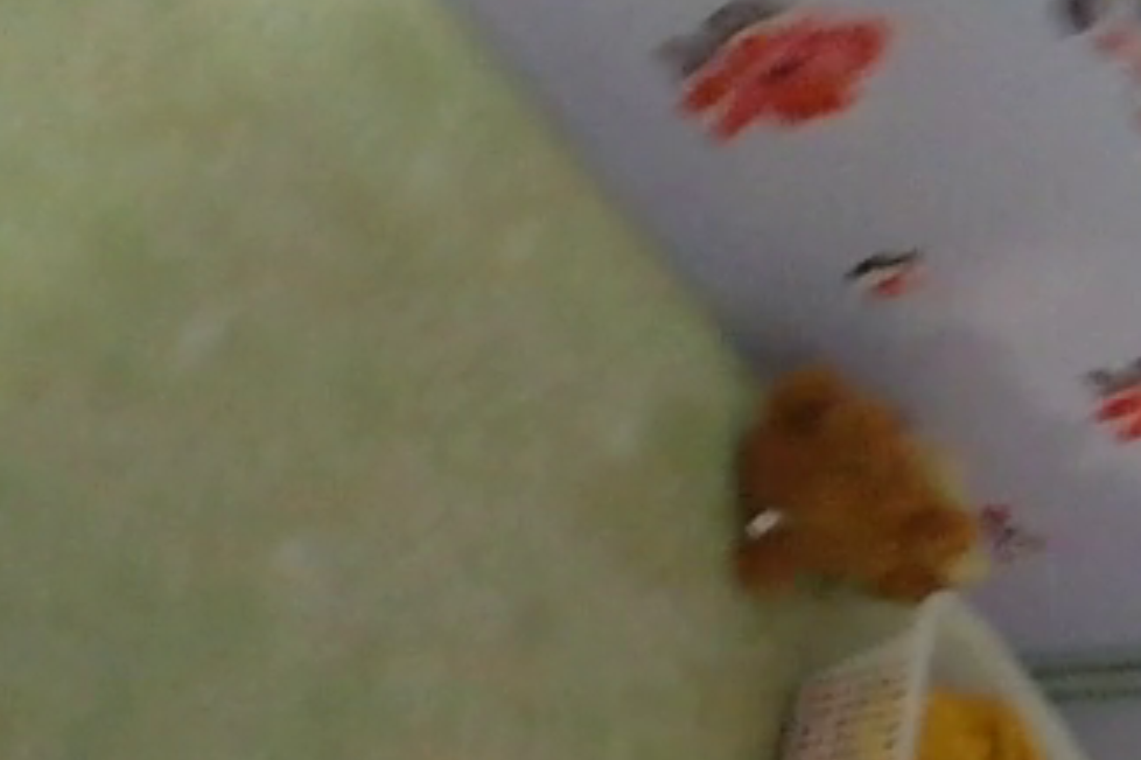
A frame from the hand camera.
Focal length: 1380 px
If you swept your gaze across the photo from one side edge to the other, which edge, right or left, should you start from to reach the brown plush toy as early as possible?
right
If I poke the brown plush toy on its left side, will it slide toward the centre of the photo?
no
